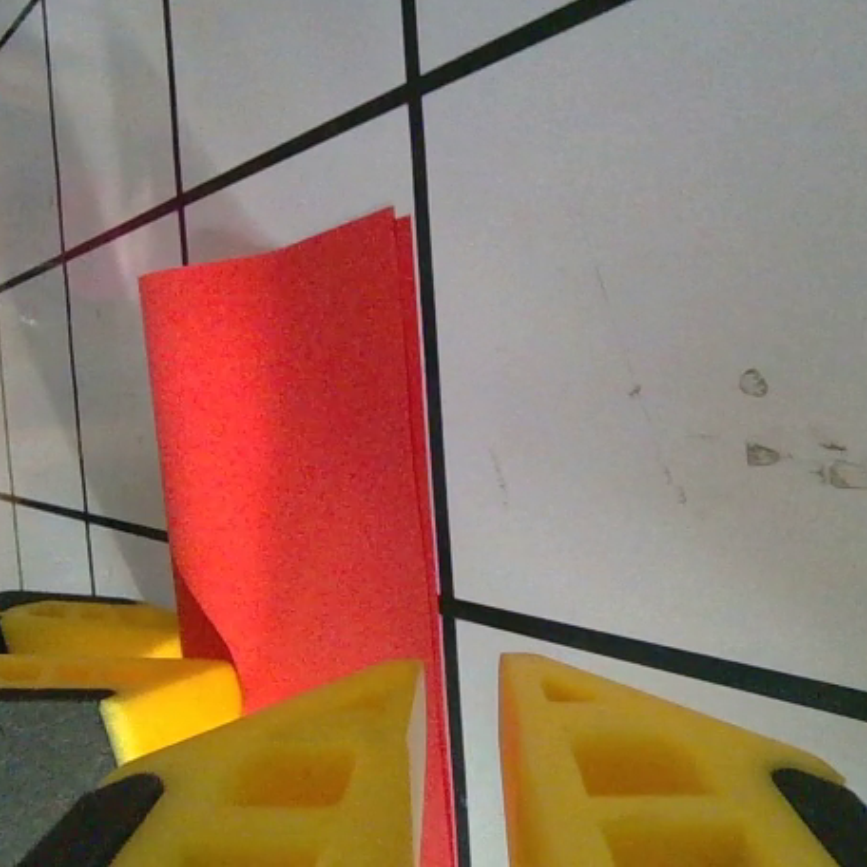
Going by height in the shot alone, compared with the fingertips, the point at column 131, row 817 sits lower.
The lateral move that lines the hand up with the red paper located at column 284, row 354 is 4.1 centimeters to the left.
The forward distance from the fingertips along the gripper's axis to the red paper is 10.1 centimeters.
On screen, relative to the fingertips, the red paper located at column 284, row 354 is higher.
